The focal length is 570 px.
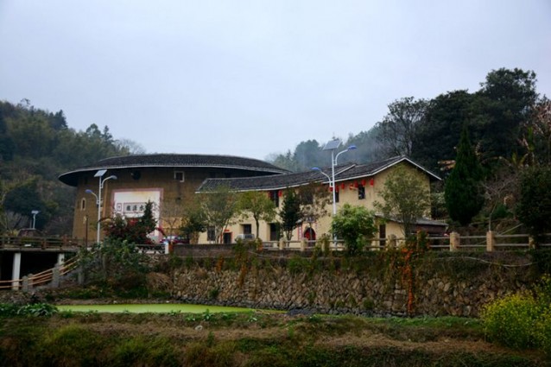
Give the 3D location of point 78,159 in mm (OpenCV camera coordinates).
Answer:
(-26807, -3285, 77062)

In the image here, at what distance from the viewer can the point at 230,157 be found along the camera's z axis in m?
50.3

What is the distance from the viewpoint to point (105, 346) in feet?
43.9

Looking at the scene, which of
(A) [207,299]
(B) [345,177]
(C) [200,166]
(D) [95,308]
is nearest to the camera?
(D) [95,308]

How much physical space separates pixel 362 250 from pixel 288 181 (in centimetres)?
1706

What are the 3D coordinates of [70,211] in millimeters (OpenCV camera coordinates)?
(-24744, 3334, 68438)

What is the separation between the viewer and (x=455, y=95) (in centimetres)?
4381

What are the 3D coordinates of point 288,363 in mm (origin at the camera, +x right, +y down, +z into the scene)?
(268, 3842, 12133)

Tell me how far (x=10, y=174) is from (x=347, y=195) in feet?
152

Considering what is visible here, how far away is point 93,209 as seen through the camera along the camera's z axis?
49375 mm

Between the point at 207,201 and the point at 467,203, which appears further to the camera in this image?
the point at 207,201

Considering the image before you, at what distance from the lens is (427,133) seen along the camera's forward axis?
145 feet

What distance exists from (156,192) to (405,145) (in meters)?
21.1

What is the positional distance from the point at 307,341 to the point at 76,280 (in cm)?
2013

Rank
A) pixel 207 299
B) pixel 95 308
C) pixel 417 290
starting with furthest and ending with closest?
pixel 207 299, pixel 95 308, pixel 417 290

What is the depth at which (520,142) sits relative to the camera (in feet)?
122

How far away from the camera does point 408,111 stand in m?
47.1

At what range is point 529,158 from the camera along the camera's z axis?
109 ft

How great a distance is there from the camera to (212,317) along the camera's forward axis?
15.1 m

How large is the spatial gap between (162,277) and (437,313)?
1703cm

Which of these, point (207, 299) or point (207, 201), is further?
point (207, 201)

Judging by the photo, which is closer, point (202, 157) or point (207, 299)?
point (207, 299)

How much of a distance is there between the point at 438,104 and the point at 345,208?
80.0ft
